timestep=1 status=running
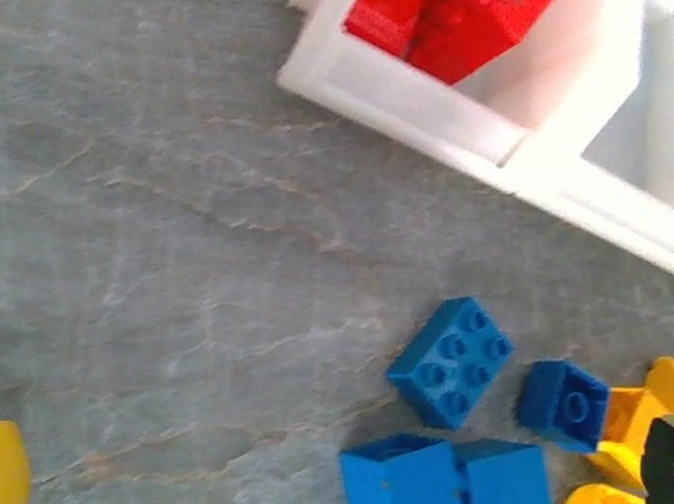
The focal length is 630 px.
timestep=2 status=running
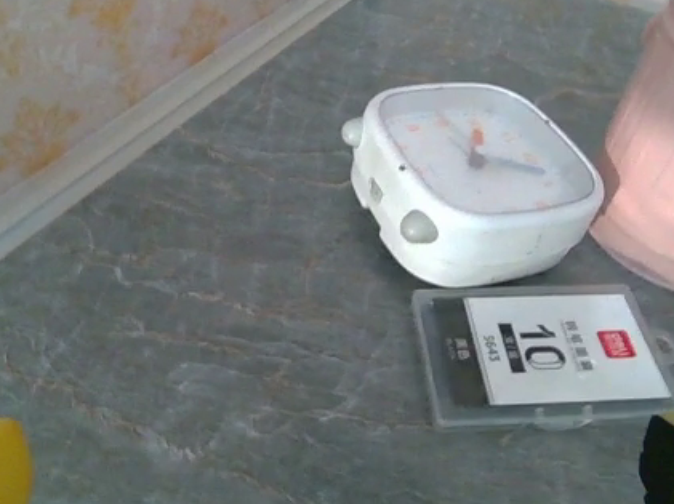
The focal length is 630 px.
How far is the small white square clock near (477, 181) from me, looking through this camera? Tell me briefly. 257mm or so.
